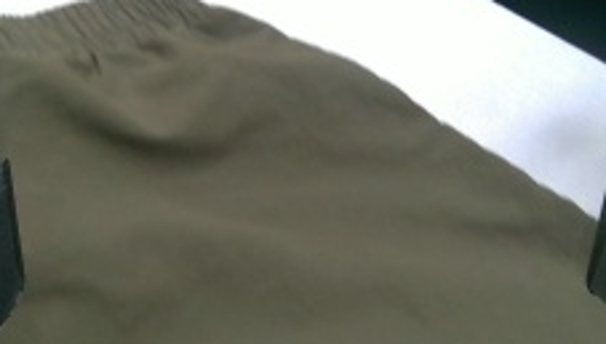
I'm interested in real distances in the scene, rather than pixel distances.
How far would I have to move to get from the point at (423, 68) to the point at (353, 300) in a straight line? Reply in plain English. -> The point at (423, 68) and the point at (353, 300) are 0.22 meters apart.
Okay, the point at (423, 68) versus the cloth at pixel (238, 180): which one's closer to the camera? Reply in plain English. -> Of the point at (423, 68) and the cloth at pixel (238, 180), the lower depth value goes to the cloth at pixel (238, 180).
I want to know how far the point at (497, 166) is from the camera. Reply in plain English. -> The scene depth at the point at (497, 166) is 0.31 meters.
Looking at this photo, would you say the point at (351, 222) is nearer to the camera than the point at (596, 102)? Return a boolean. -> True
